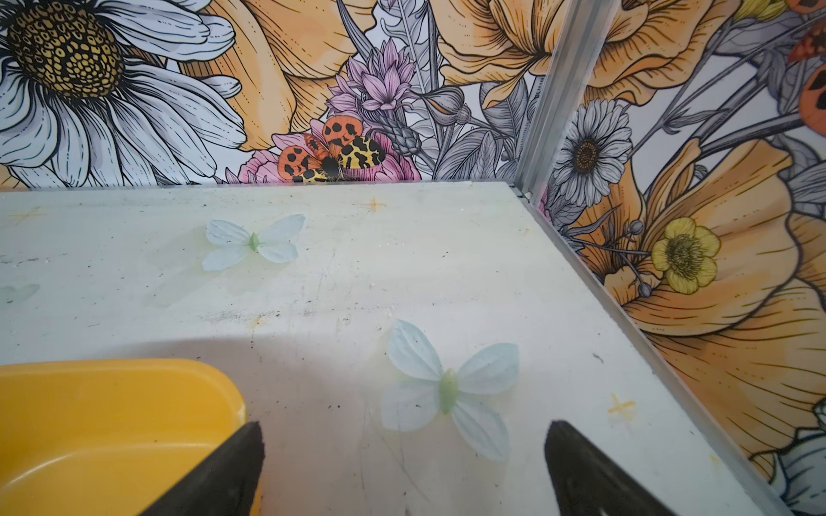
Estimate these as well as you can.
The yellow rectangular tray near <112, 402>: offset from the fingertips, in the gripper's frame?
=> It's 146 millimeters left, 32 millimeters down and 42 millimeters forward in the gripper's frame.
